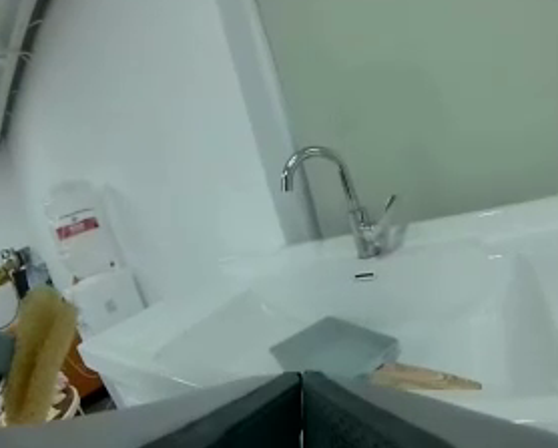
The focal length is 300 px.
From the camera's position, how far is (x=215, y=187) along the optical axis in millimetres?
956

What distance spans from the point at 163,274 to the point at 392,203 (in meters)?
1.074

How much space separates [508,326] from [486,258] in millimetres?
124

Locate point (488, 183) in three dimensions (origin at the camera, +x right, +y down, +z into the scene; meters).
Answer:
(0.512, -0.100, 0.642)

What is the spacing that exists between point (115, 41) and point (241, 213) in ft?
3.327

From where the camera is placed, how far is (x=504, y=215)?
501mm

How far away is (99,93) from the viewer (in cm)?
131.6

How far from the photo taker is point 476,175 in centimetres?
65.6

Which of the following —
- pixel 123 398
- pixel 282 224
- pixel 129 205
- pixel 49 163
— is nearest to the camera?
pixel 123 398

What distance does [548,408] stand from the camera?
137mm

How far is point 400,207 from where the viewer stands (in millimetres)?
790

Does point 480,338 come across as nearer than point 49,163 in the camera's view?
Yes

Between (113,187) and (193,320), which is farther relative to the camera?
(113,187)

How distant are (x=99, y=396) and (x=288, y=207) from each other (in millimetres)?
1924

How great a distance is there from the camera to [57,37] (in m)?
1.579

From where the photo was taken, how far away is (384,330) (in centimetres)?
57.6

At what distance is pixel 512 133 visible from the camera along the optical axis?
584 millimetres

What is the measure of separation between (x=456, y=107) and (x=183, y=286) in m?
1.153

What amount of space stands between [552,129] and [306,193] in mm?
695

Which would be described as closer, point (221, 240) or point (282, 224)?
point (282, 224)

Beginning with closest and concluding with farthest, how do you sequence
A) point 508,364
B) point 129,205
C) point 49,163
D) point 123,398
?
point 508,364, point 123,398, point 129,205, point 49,163

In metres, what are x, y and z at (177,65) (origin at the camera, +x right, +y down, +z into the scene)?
(-0.345, -0.530, 0.933)

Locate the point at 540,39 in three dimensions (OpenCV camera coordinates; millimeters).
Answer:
(594, -430, 488)
